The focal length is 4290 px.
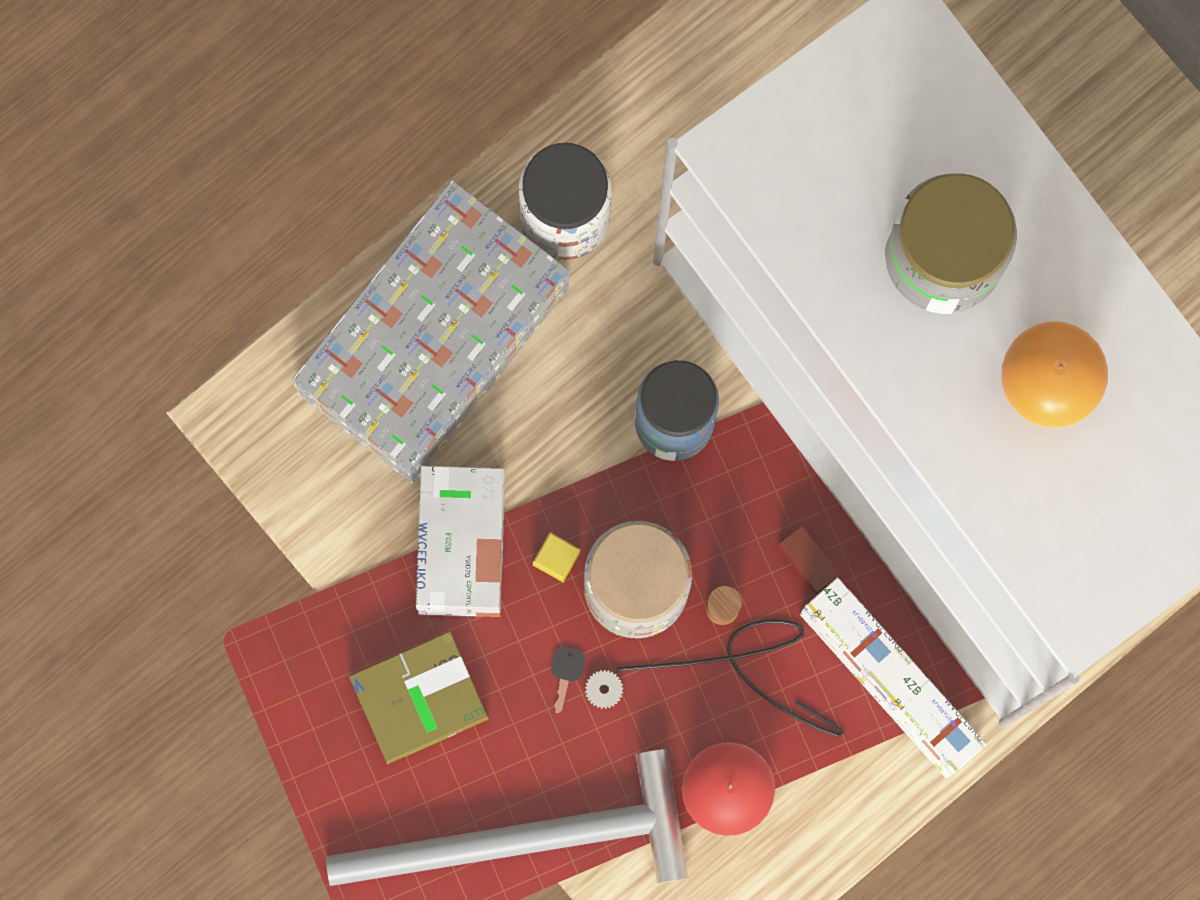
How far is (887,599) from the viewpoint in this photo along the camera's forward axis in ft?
11.991

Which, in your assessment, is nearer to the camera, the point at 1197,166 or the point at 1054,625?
the point at 1054,625

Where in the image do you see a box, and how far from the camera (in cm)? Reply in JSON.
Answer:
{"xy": [432, 331], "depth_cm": 358.5}

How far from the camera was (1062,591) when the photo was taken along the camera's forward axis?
3.142 m

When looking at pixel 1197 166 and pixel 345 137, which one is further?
pixel 345 137

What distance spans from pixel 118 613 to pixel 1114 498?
1.582 metres

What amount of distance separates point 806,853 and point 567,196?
59.3 centimetres

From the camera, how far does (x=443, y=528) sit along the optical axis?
3.580 metres

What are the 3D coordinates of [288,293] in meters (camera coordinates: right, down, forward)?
(-0.327, -0.164, 4.504)

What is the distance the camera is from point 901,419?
10.359 feet

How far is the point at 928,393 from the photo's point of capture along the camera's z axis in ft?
10.368

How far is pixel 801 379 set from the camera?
3.497m

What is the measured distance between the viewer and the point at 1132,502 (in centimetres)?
315.1

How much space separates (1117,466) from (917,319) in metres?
0.183

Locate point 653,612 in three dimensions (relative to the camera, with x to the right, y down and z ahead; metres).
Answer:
(0.044, 0.134, 3.525)

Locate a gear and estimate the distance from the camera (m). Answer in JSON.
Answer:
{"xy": [601, 681], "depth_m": 3.635}

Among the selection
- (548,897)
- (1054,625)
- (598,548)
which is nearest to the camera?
(1054,625)

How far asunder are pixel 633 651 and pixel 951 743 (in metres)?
0.289

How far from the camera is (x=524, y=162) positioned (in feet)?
12.148
